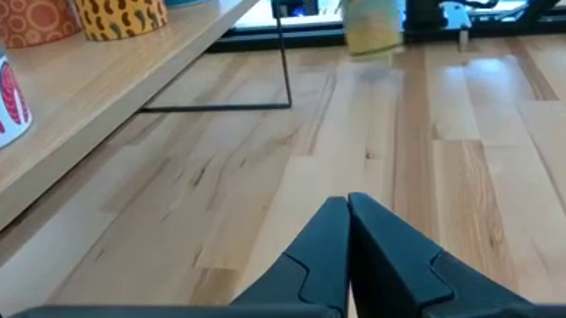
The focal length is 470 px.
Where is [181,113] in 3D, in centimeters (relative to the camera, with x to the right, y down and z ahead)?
(-12.2, -5.5, 56.4)

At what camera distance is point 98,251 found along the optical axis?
1.200ft

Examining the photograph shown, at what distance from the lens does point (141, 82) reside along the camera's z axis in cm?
24.6

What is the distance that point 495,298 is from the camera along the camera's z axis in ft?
0.198

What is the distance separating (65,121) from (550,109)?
0.441m

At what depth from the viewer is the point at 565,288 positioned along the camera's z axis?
10.80 inches

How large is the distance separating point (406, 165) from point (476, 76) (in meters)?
0.214

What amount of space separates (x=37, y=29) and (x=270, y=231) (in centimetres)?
22.8

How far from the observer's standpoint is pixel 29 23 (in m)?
0.339

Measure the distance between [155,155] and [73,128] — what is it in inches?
11.10

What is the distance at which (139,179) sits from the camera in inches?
17.68

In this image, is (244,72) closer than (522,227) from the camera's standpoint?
No

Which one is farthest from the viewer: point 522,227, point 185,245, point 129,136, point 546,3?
point 546,3

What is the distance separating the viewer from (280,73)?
2.081 ft

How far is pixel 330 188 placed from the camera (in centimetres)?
39.5

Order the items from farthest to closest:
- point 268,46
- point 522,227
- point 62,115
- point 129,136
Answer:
point 268,46, point 129,136, point 522,227, point 62,115

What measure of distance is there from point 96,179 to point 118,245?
11.6 centimetres

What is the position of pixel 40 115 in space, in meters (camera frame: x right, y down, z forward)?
(-0.116, -0.021, 0.225)

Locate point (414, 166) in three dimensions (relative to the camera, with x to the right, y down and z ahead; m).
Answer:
(0.116, 0.007, 0.404)

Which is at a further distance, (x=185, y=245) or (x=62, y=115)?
(x=185, y=245)

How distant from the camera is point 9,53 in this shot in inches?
13.25

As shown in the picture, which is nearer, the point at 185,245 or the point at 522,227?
the point at 522,227

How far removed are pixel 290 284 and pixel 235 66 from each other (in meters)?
0.644
